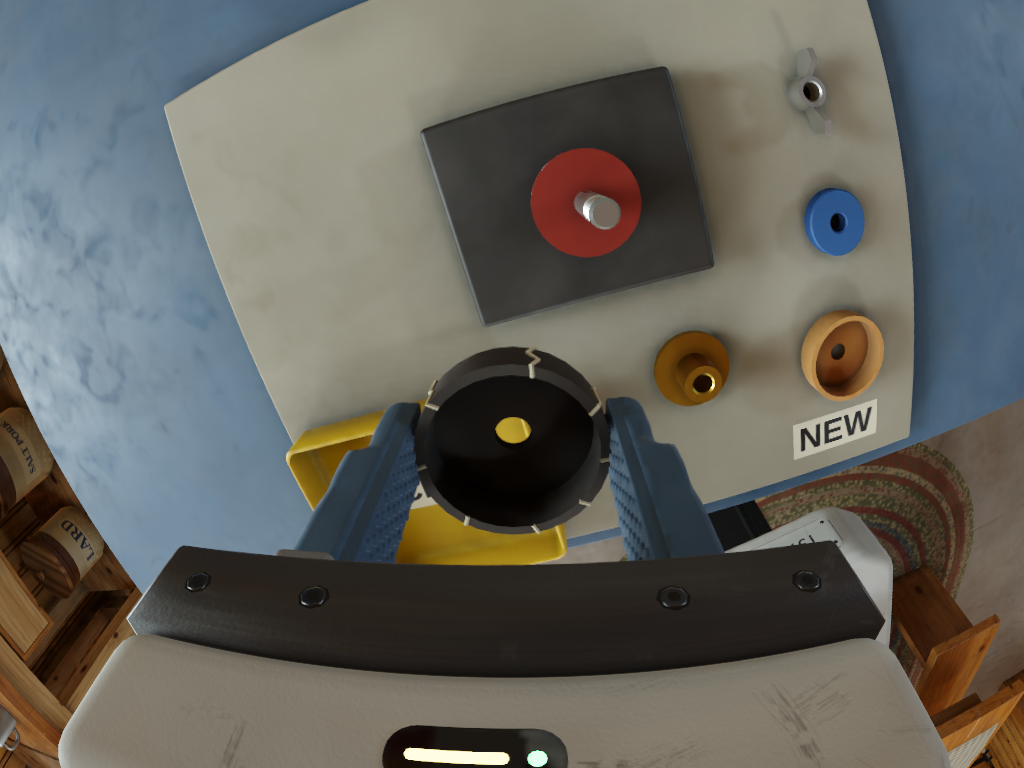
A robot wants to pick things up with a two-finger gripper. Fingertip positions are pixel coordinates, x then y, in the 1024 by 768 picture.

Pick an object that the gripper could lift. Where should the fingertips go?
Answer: [[821, 270], [839, 170]]

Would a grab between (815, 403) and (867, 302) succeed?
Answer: Yes

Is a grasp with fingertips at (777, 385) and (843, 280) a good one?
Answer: No

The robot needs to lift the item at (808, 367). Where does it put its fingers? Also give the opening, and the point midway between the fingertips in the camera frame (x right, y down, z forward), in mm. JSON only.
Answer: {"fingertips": [[805, 401], [868, 300]], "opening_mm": 78, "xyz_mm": [206, -21, 294]}

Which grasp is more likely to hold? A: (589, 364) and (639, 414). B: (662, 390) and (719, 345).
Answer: B

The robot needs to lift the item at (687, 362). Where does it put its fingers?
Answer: [[639, 379], [740, 353]]

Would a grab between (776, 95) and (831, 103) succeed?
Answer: Yes

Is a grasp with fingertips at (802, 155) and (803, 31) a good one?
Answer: Yes

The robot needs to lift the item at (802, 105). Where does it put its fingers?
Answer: [[773, 86], [833, 99]]

